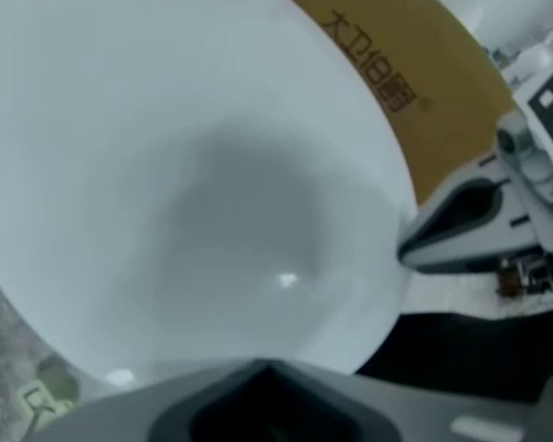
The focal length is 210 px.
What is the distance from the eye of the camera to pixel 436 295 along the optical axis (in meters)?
1.06

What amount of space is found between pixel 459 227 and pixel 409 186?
0.332 feet

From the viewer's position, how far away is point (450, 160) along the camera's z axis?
1.419 feet

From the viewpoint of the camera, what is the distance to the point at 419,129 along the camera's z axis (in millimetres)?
460

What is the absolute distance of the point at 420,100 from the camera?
1.411 feet

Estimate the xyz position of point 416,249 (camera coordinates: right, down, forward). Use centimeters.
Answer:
(11.0, 1.9, 14.9)

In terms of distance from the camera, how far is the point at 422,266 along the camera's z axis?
0.473 ft

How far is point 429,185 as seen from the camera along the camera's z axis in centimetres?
49.4

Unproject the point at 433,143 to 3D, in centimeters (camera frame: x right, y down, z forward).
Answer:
(37.5, -19.9, 44.8)

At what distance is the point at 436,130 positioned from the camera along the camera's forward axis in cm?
43.2

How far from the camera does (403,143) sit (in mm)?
503

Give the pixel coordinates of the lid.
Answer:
[164, 164]
